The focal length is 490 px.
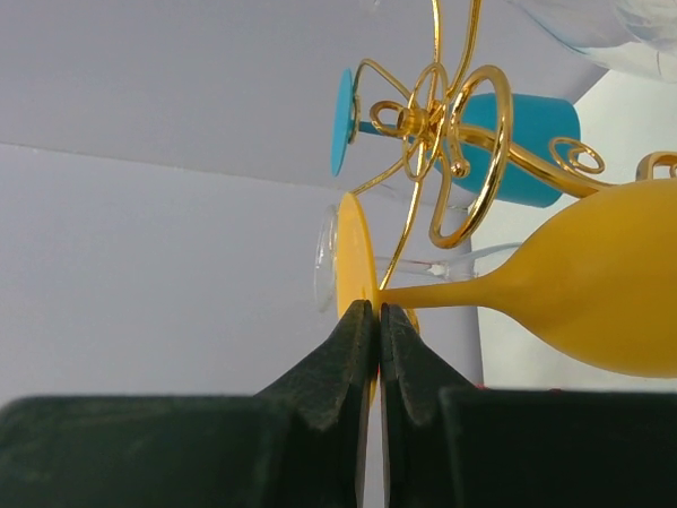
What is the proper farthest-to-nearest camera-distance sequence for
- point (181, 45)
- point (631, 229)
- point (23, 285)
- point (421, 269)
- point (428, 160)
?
point (421, 269) → point (23, 285) → point (181, 45) → point (428, 160) → point (631, 229)

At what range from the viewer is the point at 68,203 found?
28.48 inches

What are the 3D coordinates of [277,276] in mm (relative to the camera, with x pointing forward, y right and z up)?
(758, -90, -34)

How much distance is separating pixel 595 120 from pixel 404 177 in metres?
0.314

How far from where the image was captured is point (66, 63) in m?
0.596

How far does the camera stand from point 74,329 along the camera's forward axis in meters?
0.664

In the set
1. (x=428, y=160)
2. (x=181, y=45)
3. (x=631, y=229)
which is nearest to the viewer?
(x=631, y=229)

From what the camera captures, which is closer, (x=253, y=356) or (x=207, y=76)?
(x=207, y=76)

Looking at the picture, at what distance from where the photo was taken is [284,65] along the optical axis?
590 mm

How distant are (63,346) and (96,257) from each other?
12.5cm

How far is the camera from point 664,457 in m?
0.029

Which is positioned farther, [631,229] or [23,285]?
[23,285]

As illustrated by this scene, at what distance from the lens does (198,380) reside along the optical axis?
2.216 ft

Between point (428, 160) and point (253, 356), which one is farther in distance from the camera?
point (253, 356)

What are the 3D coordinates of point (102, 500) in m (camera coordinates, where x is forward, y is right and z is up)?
(0.031, -0.014, -0.015)

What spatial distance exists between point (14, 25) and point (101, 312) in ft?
1.138

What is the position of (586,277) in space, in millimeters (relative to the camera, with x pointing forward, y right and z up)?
(155, 82, -8)

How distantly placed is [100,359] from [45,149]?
321 millimetres

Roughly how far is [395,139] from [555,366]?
0.382 metres

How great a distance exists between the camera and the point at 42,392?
2.066 ft

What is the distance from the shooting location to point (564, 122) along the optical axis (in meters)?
0.338

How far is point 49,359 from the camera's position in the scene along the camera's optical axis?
64.5cm

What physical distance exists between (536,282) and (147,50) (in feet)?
1.818
